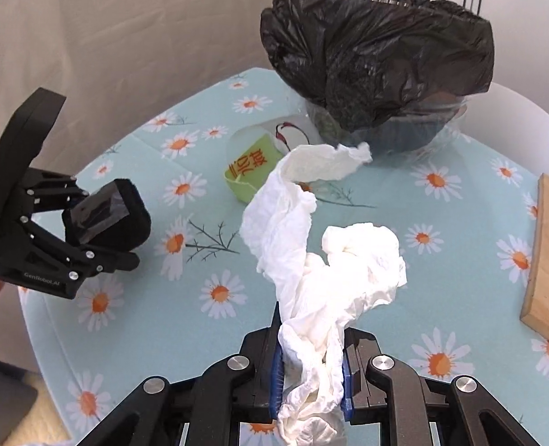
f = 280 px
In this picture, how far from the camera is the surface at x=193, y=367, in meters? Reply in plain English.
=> From the viewpoint of this photo, the surface at x=193, y=367 is 0.182 meters away.
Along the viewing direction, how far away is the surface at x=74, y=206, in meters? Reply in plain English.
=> The range from the camera to the surface at x=74, y=206 is 0.207 meters.
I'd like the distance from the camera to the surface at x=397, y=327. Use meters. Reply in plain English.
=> The surface at x=397, y=327 sits 0.183 meters from the camera.
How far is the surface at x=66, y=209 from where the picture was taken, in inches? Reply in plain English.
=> The z-distance from the camera to the surface at x=66, y=209 is 7.9 inches.
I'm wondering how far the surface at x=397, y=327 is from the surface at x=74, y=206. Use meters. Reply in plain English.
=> The Euclidean distance from the surface at x=74, y=206 to the surface at x=397, y=327 measures 0.294 meters.
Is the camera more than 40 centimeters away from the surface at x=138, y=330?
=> Nope.
